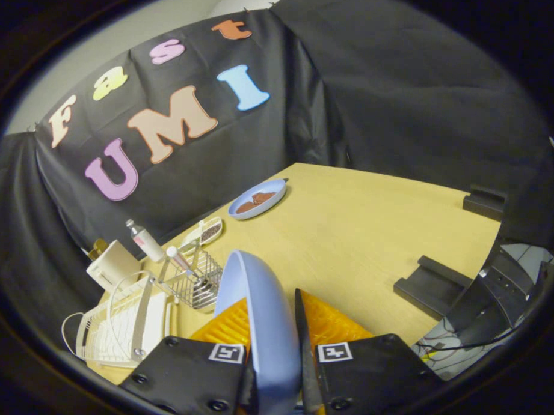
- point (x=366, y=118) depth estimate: 76.7 centimeters
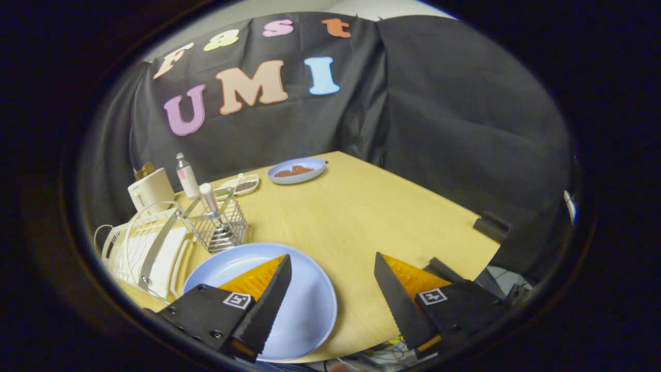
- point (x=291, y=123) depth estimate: 81.3 centimeters
